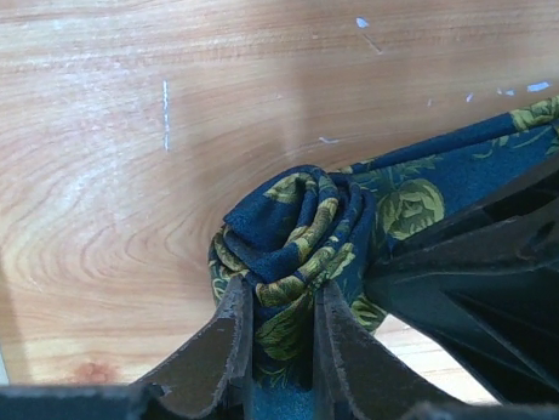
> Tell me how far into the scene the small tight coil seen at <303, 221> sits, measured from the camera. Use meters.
Roughly 0.144 m from the viewpoint.
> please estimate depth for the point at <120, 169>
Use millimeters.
It's 178 mm away.
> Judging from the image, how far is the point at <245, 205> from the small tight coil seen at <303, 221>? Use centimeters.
That's roughly 2.0 cm.
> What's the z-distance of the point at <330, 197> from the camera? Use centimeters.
I'd say 14.8 cm.
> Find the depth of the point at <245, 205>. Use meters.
I'd say 0.154 m.
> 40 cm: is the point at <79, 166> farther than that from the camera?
no
